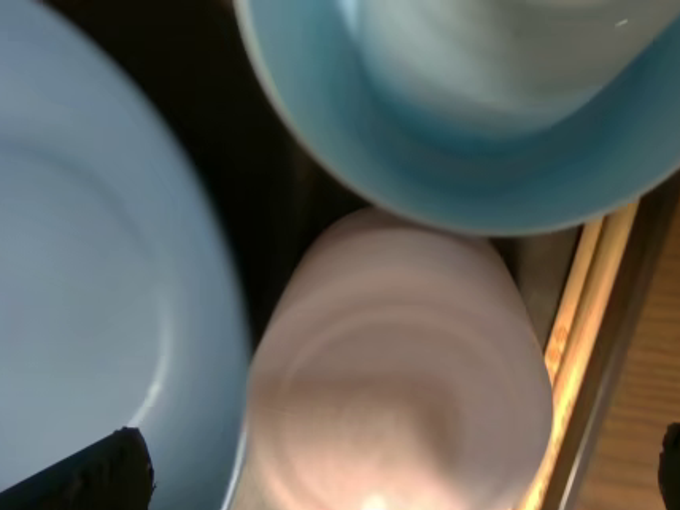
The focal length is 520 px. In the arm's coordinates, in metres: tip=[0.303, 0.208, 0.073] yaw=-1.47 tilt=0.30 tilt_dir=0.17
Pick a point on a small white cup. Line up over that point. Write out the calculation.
Small white cup: at (399, 382)
Spot straight below the gripper: (393, 470)
Error right in the picture ≈ 0.001 m
Error up in the picture ≈ 0.018 m
Picture right, in the arm's axes = (cos(yaw), sin(yaw)) = (cos(-1.47), sin(-1.47)) = (0.101, -0.995)
Picture up, in the arm's axes = (-sin(yaw), cos(yaw)) = (0.995, 0.101)
Move = error right × picture right + error up × picture up = 0.001 × (0.101, -0.995) + 0.018 × (0.995, 0.101) = (0.018, 0.001) m
Goal = tip + move = (0.303, 0.208) + (0.018, 0.001) = (0.321, 0.209) m
Distance to move = √(0.018² + 0.001²) = 0.018 m
Lined up before moving (within 0.02 m)? 0.018 < 0.02, so yes
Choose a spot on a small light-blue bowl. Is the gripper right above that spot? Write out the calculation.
Small light-blue bowl: at (502, 188)
Spot straight below the gripper: (393, 470)
Error right in the picture ≈ 0.029 m
Error up in the picture ≈ 0.054 m
Picture right, in the arm's axes = (cos(yaw), sin(yaw)) = (cos(-1.47), sin(-1.47)) = (0.101, -0.995)
Picture up, in the arm's axes = (-sin(yaw), cos(yaw)) = (0.995, 0.101)
Move = error right × picture right + error up × picture up = 0.029 × (0.101, -0.995) + 0.054 × (0.995, 0.101) = (0.057, -0.023) m
Goal = tip + move = (0.303, 0.208) + (0.057, -0.023) = (0.360, 0.185) m
Distance to move = √(0.057² + (-0.023)²) = 0.061 m
Lined up (within 0.02 m)? 0.061 ≥ 0.02, so no
